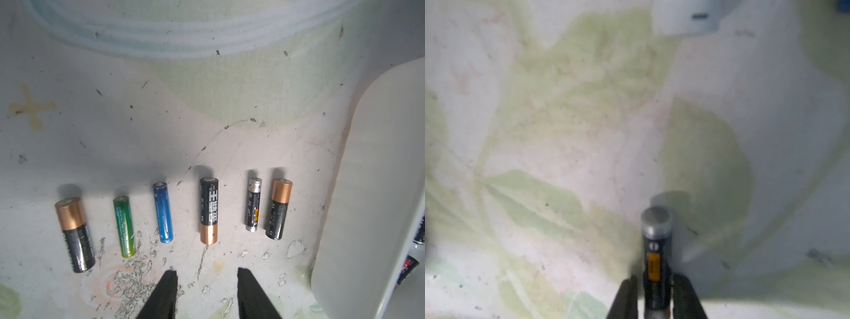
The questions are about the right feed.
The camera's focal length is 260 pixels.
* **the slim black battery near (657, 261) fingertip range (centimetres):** 2.2
